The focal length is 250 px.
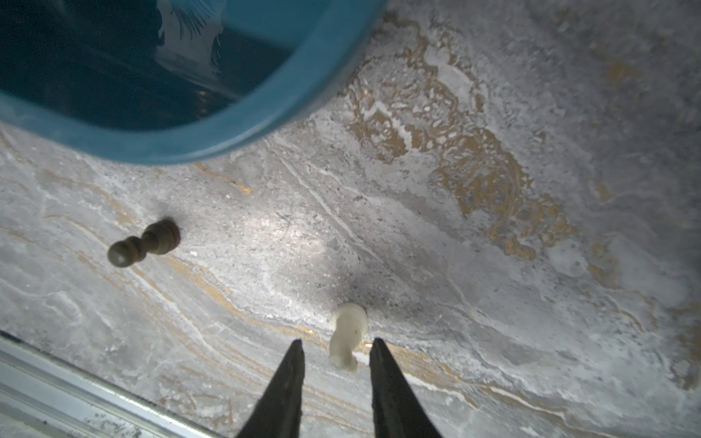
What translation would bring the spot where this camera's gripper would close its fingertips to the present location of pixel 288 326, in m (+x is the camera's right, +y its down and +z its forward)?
(-0.027, 0.004, 0.033)

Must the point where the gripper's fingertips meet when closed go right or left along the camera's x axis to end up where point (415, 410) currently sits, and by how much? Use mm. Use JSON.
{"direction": "right", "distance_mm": 19}

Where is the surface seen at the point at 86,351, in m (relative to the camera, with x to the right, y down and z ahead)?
(-0.154, 0.078, 0.149)

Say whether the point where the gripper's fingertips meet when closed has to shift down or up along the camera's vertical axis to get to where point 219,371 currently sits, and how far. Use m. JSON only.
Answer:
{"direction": "down", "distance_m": 0.033}

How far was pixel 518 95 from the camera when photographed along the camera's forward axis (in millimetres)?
92

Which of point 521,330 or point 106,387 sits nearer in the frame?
point 521,330

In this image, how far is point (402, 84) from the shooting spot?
96 mm

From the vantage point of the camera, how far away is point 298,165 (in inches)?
4.26

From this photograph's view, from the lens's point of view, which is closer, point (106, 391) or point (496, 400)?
point (496, 400)

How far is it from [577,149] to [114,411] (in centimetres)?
28.1

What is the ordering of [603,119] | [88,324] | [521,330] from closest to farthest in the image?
[603,119]
[521,330]
[88,324]

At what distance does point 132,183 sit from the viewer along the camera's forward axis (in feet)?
0.39

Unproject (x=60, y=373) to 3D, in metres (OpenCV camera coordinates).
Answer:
(-0.177, 0.095, 0.154)

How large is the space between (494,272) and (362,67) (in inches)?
3.89

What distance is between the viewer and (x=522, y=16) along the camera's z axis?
8.7 cm

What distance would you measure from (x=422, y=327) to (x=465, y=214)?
55mm

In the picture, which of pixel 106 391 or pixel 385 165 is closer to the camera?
pixel 385 165

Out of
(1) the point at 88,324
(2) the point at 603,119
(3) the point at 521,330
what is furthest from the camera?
(1) the point at 88,324

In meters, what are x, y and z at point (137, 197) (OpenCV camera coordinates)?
(-0.100, -0.008, 0.121)

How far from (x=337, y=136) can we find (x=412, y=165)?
0.03 metres

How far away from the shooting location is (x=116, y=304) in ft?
0.45

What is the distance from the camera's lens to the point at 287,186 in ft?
0.36

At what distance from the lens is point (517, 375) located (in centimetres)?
11.9

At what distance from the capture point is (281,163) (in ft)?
0.36

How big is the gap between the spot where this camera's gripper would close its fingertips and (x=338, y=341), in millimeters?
7

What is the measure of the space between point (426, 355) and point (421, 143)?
0.10m

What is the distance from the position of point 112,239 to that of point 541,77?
0.676 feet
